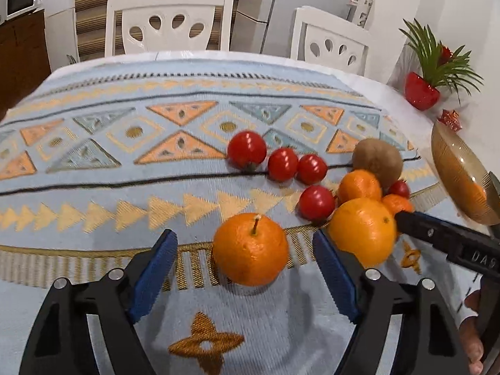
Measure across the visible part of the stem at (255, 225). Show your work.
True size ≈ 1.3 cm
Opposite edges: (252, 235), (259, 214)
Apparent size = √((259 - 252)² + (235 - 214)²) = 22 px
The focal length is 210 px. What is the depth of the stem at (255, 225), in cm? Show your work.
Distance from the camera = focal length × true size / apparent size = 210 × 1.3 / 22 = 12.4 cm
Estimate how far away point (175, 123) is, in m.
0.212
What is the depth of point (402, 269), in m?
0.146
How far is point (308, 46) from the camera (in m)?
0.570
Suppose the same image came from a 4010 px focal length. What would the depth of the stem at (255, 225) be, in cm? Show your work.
Distance from the camera = focal length × true size / apparent size = 4010 × 1.3 / 22 = 237.0 cm
